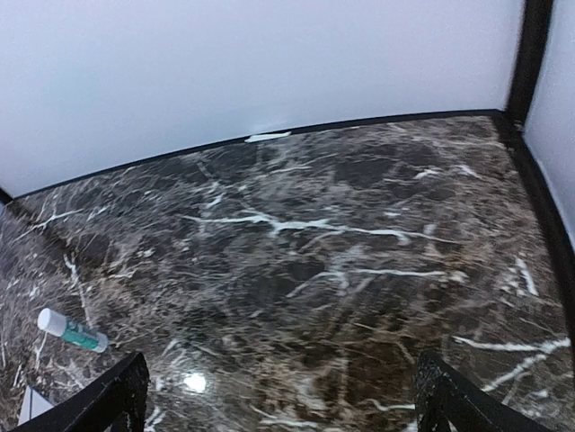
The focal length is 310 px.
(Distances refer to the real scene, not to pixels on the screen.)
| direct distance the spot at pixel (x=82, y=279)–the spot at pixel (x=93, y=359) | 12.8 cm |
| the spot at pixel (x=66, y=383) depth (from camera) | 28.4 cm |
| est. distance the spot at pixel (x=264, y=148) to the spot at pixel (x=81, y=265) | 32.1 cm |
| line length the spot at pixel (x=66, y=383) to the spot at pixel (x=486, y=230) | 51.1 cm |
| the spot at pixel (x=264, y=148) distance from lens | 40.9 cm |
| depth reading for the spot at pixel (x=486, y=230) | 25.5 cm |
